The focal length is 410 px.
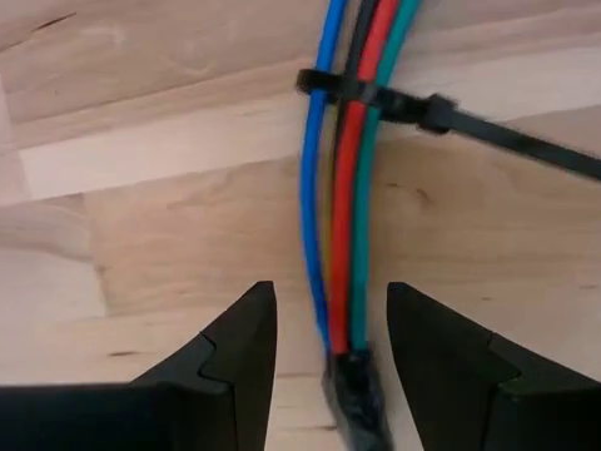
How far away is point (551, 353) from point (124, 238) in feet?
0.437

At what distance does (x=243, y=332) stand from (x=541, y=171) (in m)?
0.088

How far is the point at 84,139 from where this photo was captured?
0.129 metres

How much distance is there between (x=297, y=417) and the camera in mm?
130

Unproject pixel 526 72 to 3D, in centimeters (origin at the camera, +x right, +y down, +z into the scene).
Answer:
(5.8, -3.9, 10.4)

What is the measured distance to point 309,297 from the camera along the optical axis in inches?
4.85

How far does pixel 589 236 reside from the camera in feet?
0.351

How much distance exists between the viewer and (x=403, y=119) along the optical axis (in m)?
0.107

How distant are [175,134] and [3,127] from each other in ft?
0.204

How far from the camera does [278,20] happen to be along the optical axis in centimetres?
11.3

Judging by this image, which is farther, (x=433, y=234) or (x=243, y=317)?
(x=433, y=234)

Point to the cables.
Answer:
[343, 199]

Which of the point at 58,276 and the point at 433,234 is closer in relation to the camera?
the point at 433,234

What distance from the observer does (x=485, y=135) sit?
10.5cm

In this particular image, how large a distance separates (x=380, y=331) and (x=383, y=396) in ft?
0.067

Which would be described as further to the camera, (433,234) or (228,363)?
(433,234)

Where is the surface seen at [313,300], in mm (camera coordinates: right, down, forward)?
(4, 22, 120)

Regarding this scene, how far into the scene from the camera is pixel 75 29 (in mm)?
124
